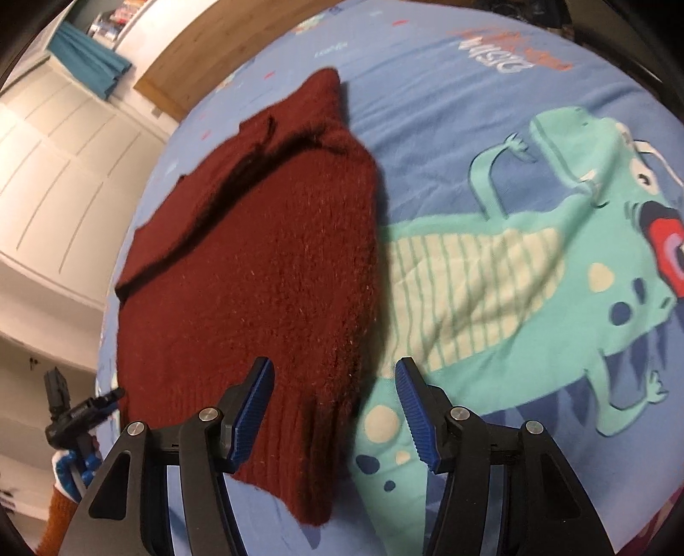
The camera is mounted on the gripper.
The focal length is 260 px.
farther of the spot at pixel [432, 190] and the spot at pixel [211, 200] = spot at pixel [211, 200]
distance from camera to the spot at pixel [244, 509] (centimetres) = 14.7
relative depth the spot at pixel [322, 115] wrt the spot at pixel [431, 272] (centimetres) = 6.6
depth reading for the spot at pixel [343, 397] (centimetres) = 12.2
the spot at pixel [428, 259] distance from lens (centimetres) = 13.7
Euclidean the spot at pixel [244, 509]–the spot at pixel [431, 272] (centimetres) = 22.0
